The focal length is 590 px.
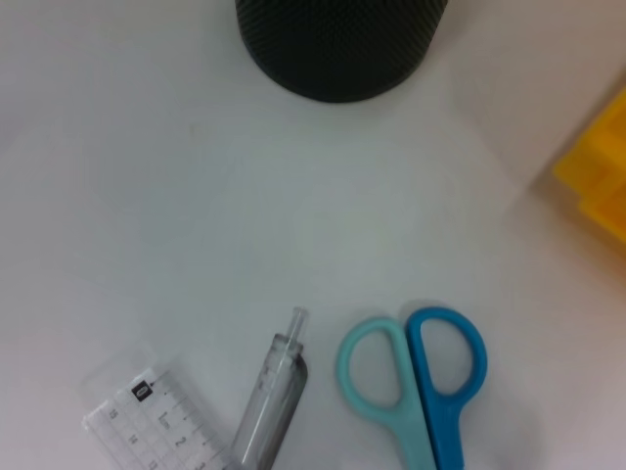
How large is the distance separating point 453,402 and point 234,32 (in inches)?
6.17

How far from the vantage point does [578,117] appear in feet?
0.74

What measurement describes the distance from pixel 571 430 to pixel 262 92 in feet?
0.52

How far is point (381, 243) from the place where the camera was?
20.8 centimetres

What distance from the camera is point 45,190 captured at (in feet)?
0.69

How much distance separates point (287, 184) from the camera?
21.3cm

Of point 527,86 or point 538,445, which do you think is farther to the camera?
point 527,86

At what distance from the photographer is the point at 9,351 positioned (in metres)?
0.19

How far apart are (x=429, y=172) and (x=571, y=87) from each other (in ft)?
0.22

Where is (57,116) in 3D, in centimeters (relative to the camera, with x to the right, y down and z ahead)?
(-9.5, -4.4, 21.7)

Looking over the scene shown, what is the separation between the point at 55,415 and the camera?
0.19 meters

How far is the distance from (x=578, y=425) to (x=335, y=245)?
9.9cm

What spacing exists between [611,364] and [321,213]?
111 millimetres

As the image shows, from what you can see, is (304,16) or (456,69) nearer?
(304,16)

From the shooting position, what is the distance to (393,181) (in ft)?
0.70

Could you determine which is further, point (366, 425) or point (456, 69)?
point (456, 69)

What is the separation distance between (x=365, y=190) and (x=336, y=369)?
0.06 meters

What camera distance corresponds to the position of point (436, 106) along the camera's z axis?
224 millimetres

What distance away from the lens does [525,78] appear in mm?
229

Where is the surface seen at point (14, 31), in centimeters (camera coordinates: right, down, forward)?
(-11.6, -7.8, 22.7)

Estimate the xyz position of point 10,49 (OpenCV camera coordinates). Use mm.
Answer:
(-116, -70, 225)
